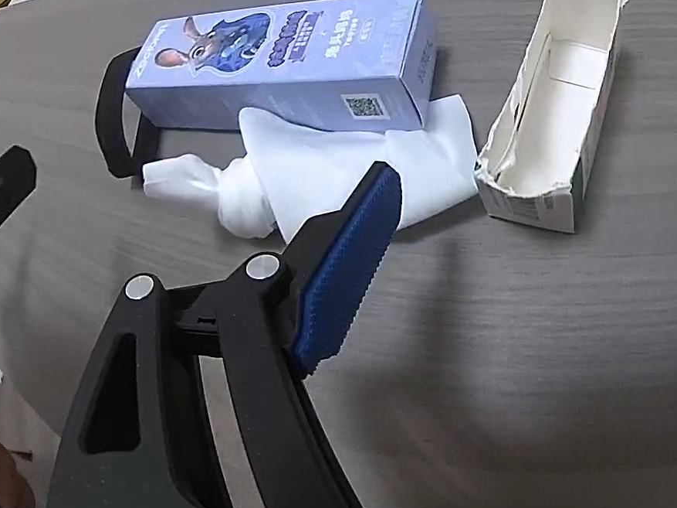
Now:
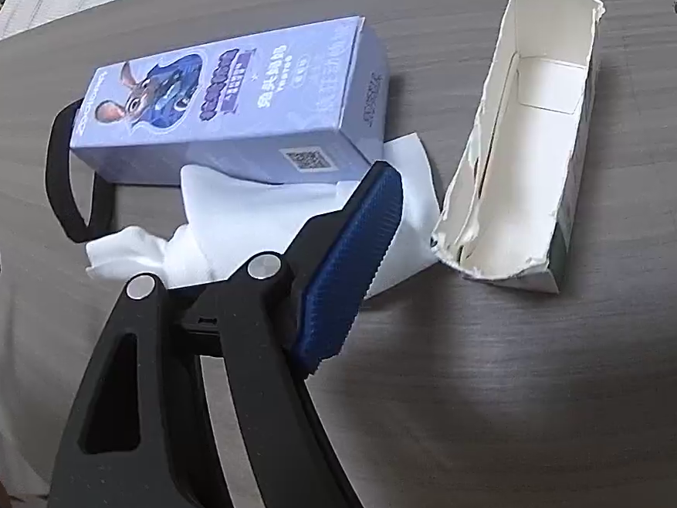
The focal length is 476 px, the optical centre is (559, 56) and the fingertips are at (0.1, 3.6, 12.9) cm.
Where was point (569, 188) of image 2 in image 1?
[590, 141]
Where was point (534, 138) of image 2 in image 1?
[560, 105]
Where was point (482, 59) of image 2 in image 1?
[517, 39]
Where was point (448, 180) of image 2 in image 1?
[489, 125]
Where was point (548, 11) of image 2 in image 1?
[580, 0]
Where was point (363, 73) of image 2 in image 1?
[420, 38]
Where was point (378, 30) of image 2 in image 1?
[431, 7]
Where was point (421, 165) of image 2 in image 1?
[462, 120]
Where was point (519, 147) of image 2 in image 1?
[547, 111]
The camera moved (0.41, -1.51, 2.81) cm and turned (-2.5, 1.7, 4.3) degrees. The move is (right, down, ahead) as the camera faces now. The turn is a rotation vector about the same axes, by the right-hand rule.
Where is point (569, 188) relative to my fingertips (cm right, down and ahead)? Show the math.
Match in image 1: (590, 141)
Lens distortion: small
With the camera's turn undone = (590, 141) rotated by (2.5, -1.7, -4.3) degrees = (581, 118)
Parallax in y = 118 - 188 = -70 px
Pixels from centre = 118 - 56 = 62 px
Depth = (focal length · move down - pixels from centre · move ahead) / parallax = (476 · (-1.51) - 62 · 2.81) / (-70) = (-718.76 - 174.22) / (-70) = -892.98 / (-70) = 12.8 cm
Right of the camera = (x - centre x) · depth / focal length = (569 - 559) · 12.8 / 476 = 0.3 cm
Down from the camera = (y - centre y) · depth / focal length = (188 - 56) · 12.8 / 476 = 3.5 cm
Offset = (right, down, depth) - fingertips = (0.3, 3.5, 12.8) - (0.1, 3.6, 12.9) = (0.2, -0.1, -0.1) cm
Between the fingers? yes
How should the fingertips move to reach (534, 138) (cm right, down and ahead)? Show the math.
Match in image 1: (560, 105)
Lens distortion: small
With the camera's turn undone = (560, 105) rotated by (2.5, -1.7, -4.3) degrees = (549, 84)
Parallax in y = 84 - 138 = -54 px
Pixels from centre = 84 - 56 = 28 px
Depth = (focal length · move down - pixels from centre · move ahead) / parallax = (476 · (-1.51) - 28 · 2.81) / (-54) = (-718.76 - 78.68) / (-54) = -797.44 / (-54) = 14.8 cm
Right of the camera = (x - centre x) · depth / focal length = (534 - 559) · 14.8 / 476 = -0.8 cm
Down from the camera = (y - centre y) · depth / focal length = (138 - 56) · 14.8 / 476 = 2.5 cm
Offset = (right, down, depth) - fingertips = (-0.8, 2.5, 14.8) - (0.1, 3.6, 12.9) = (-0.9, -1.1, 1.9) cm
Between the fingers? no
